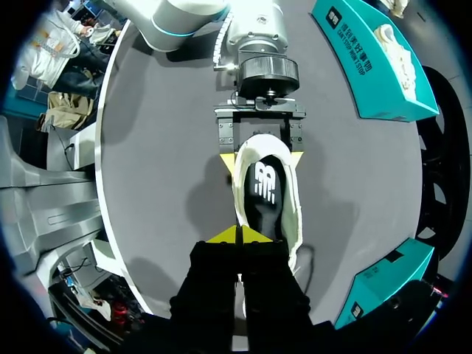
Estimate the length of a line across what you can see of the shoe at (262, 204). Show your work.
True size ≈ 7.5 cm
Edges: (235, 208), (298, 200)
Size in pixels = √((298 - 235)² + (208 - 200)²) = 64 px
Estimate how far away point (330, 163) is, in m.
0.261
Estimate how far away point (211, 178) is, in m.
0.267
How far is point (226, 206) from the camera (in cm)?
26.7
